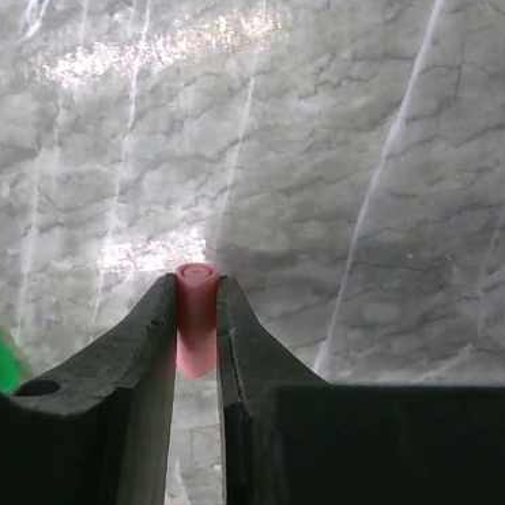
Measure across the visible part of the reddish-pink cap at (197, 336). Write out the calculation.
True span ≈ 3.2 cm
Opposite edges: (197, 377), (198, 263)
Apparent span = √((198 − 197)² + (377 − 263)²) = 114 px
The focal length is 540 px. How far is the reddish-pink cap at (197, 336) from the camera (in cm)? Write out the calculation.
Depth = focal length × true span / apparent span = 540 × 3.2 / 114 = 15.2 cm
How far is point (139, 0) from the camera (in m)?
0.150
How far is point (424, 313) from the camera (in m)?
0.152
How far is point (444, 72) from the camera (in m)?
0.133
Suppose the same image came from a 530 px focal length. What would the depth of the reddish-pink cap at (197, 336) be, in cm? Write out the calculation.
Depth = focal length × true span / apparent span = 530 × 3.2 / 114 = 14.9 cm
